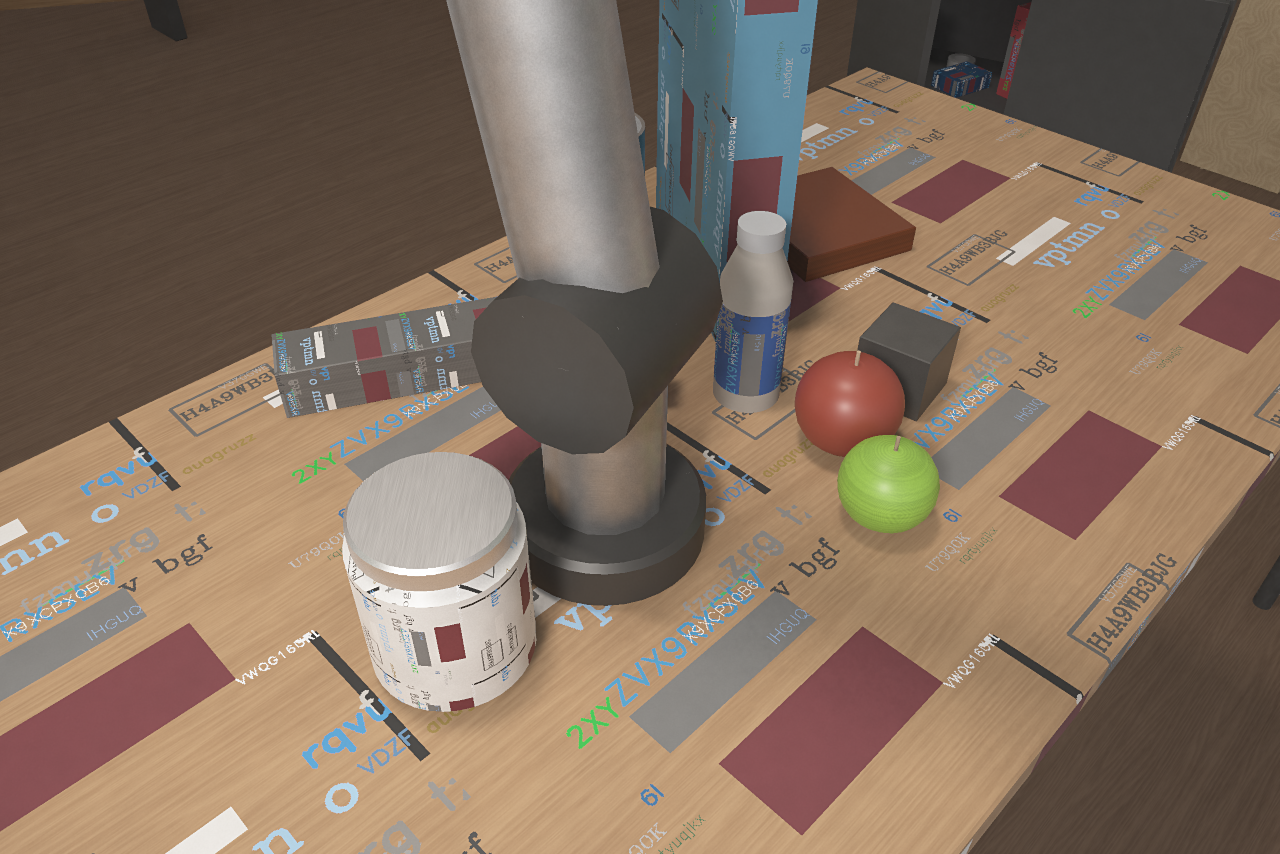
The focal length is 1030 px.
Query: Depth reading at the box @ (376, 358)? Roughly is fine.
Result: 27 inches
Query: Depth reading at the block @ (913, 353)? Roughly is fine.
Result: 27 inches
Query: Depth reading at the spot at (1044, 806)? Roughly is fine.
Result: 55 inches
